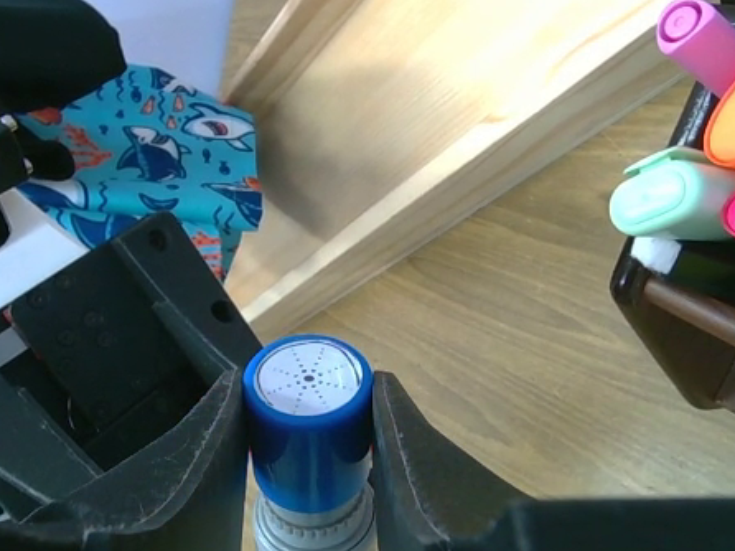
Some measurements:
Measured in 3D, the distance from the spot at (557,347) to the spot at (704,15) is 0.243 m.
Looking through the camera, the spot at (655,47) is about 0.295 m away.
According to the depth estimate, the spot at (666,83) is 0.326 m from the camera.
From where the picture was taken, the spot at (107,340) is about 0.210 m away.
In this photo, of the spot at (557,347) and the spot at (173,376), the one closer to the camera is the spot at (173,376).
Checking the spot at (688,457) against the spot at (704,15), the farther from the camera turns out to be the spot at (688,457).
